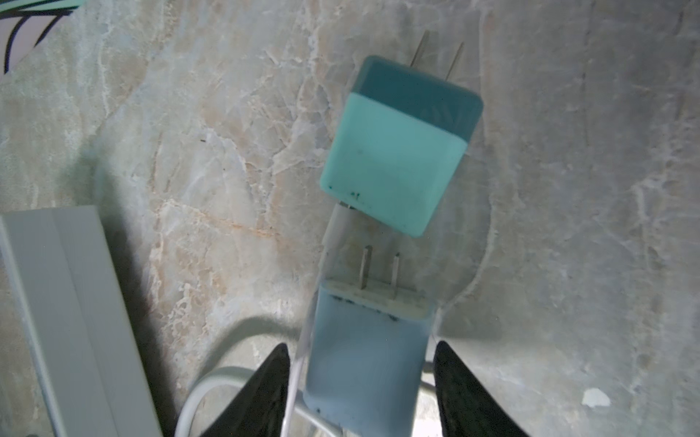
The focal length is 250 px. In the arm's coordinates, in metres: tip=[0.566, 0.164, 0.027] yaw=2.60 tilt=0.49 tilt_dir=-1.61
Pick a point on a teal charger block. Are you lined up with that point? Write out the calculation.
Teal charger block: pixel (409, 120)
Where the gripper would land: (357, 356)
Error right in the picture ≈ 0.019 m
Error up in the picture ≈ 0.079 m
Picture right, in the arm's axes = (cos(yaw), sin(yaw)) = (cos(2.60), sin(2.60)) = (-0.857, 0.516)
Picture up, in the arm's axes = (-sin(yaw), cos(yaw)) = (-0.516, -0.857)
Move = error right × picture right + error up × picture up = 0.019 × (-0.857, 0.516) + 0.079 × (-0.516, -0.857) = (-0.057, -0.058) m
Goal = tip + move = (0.566, 0.164) + (-0.057, -0.058) = (0.509, 0.106) m
Length of the move = √((-0.057)² + (-0.058)²) = 0.081 m
Lined up (within 0.02 m)? 0.081 ≥ 0.02, so no
